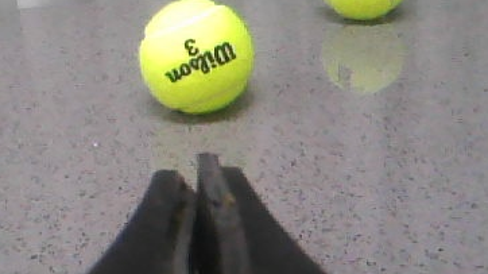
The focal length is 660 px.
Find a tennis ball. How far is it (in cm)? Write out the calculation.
Location: (196, 56)
Endpoints: (138, 56), (254, 56)
Span in pixels = 254 − 138 = 116 px
True span ≈ 6.7 cm
Distance from the camera = focal length × true span / span in pixels = 660 × 6.7 / 116 = 38.1 cm
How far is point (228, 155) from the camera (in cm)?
34.2
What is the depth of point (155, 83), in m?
0.376
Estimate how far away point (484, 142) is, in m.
0.334
